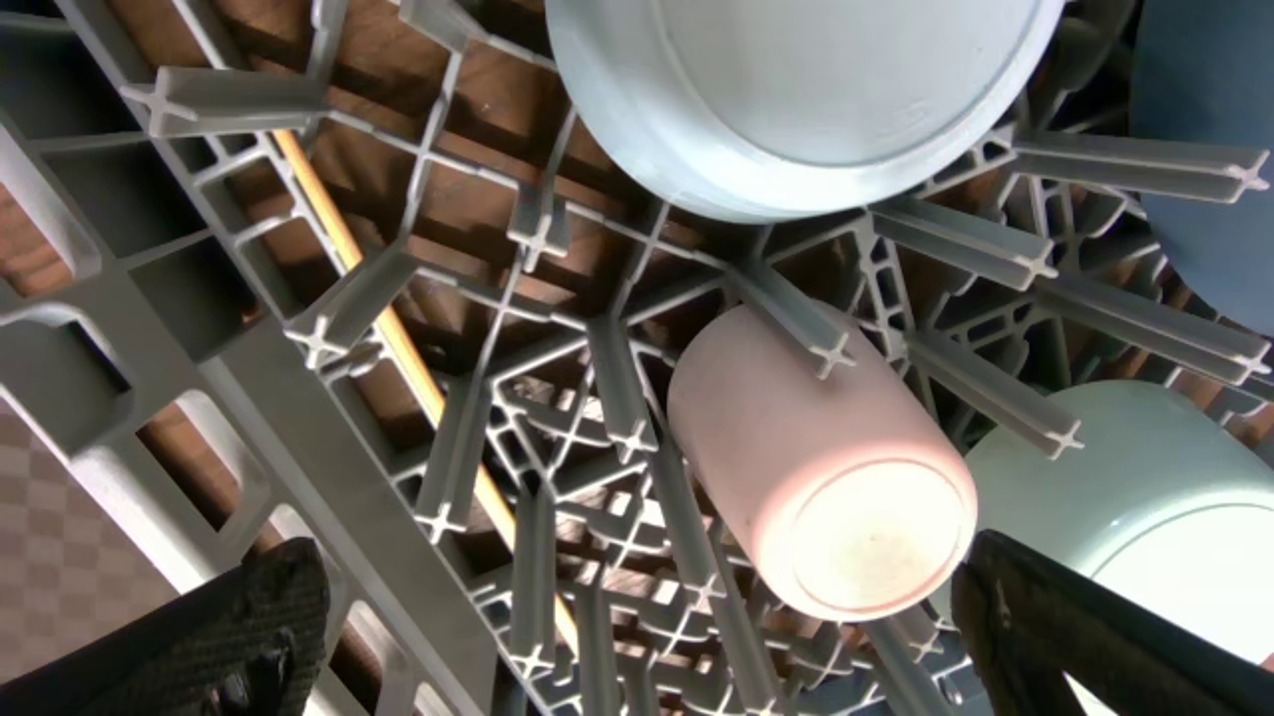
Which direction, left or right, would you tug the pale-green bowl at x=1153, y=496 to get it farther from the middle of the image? right
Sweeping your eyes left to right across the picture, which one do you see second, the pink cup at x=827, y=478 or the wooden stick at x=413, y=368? the pink cup
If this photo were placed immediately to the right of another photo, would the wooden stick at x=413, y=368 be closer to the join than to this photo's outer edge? yes
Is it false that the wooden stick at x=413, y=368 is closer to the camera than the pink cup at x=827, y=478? yes
